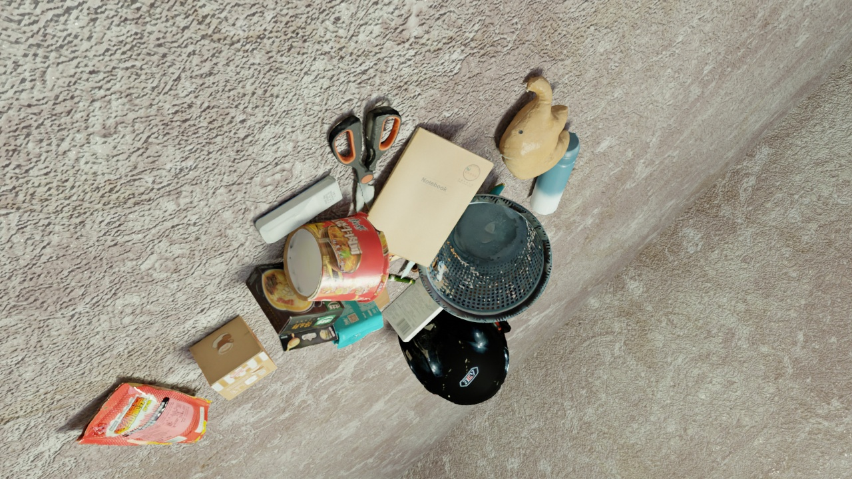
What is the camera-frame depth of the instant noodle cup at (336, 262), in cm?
89.8
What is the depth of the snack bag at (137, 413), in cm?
97.7
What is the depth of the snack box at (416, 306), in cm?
132.4
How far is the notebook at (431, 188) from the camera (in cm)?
95.6
